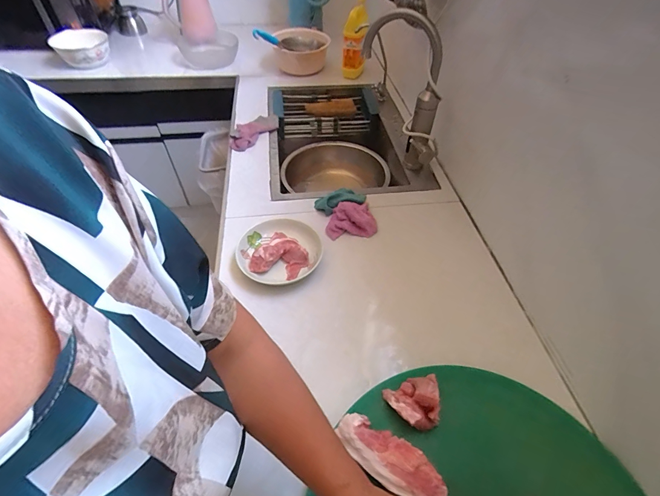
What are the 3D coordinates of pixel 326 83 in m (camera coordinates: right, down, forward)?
(-0.013, -0.654, 1.353)

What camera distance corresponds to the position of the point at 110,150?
0.211m

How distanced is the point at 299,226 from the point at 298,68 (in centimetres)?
89.0

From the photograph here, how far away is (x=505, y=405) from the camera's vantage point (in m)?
0.521

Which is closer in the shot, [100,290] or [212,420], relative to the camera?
[100,290]

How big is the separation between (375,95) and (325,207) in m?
0.618

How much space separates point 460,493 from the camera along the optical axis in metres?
0.443

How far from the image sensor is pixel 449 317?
2.130ft

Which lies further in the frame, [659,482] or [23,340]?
[659,482]

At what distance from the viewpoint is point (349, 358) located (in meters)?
0.616

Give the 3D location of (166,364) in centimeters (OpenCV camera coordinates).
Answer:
(-10.6, 7.5, 22.1)

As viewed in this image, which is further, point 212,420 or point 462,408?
point 462,408

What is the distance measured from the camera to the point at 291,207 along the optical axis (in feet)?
2.798

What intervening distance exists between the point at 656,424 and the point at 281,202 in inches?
35.41

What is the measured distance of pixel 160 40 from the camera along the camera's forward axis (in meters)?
1.575

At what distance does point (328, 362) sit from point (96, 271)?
19.15 inches

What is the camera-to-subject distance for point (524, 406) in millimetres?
518

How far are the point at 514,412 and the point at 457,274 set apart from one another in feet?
0.945

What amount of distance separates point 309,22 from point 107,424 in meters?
1.731

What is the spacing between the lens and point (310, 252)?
729 mm

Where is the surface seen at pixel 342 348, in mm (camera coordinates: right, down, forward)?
(23, 184, 628)

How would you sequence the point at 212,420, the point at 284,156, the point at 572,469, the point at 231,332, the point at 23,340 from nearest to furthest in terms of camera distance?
1. the point at 23,340
2. the point at 212,420
3. the point at 231,332
4. the point at 572,469
5. the point at 284,156

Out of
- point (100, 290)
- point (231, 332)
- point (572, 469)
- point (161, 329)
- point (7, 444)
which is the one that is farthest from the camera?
point (572, 469)
